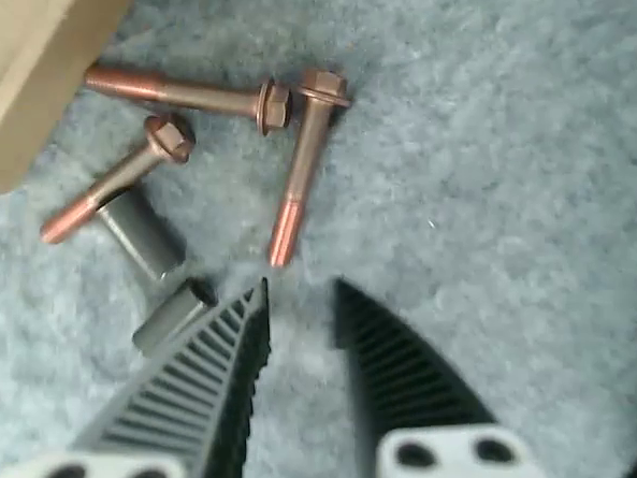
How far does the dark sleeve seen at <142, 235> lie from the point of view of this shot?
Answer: About 6.9 inches.
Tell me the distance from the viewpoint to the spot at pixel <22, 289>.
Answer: About 7.6 inches.
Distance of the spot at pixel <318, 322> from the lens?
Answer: About 7.4 inches.
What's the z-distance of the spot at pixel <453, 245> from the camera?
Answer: About 7.0 inches.
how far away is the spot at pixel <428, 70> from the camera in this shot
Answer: About 6.3 inches.
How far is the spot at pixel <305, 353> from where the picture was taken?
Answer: About 7.6 inches.
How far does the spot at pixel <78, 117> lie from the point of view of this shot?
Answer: About 6.8 inches.
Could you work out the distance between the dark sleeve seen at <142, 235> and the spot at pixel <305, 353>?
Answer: About 3.0 inches.
